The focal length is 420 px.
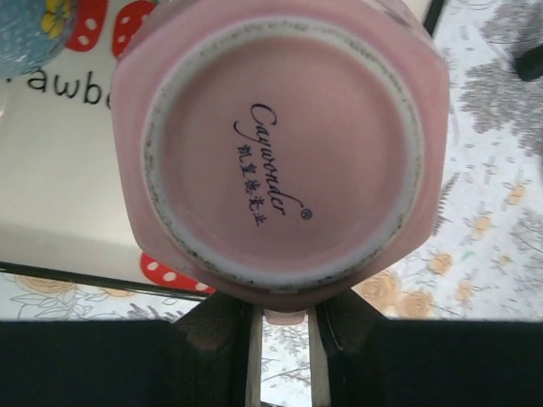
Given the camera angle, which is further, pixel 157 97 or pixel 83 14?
pixel 83 14

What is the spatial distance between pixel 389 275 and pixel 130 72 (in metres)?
0.270

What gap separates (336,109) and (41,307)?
10.10 inches

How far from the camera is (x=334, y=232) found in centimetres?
7.5

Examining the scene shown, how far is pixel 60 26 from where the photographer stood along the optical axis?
18.9 centimetres

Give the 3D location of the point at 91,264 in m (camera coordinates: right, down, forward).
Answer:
(-0.105, 0.036, 0.250)

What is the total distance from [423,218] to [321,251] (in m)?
0.021

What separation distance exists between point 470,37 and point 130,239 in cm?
24.7

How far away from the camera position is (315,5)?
0.063 m

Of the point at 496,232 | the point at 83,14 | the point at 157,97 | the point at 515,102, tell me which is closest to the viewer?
the point at 157,97

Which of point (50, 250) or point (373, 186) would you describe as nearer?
point (373, 186)

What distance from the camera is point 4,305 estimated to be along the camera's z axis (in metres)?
0.256

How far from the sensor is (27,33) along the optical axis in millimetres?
168

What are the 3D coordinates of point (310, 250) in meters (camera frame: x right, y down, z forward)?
(0.007, 0.008, 0.076)

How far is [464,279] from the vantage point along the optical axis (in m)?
0.320

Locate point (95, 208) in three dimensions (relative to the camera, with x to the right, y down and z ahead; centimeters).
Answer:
(-10.0, 0.3, 24.4)

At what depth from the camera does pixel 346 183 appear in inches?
2.83

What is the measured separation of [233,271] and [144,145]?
0.027 metres

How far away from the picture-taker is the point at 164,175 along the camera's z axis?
72mm

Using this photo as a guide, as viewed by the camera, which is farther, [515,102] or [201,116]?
[515,102]

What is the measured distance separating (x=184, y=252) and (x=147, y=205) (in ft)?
0.034

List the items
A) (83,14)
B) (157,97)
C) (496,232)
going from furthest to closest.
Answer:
(496,232) → (83,14) → (157,97)

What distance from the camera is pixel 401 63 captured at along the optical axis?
0.066 meters
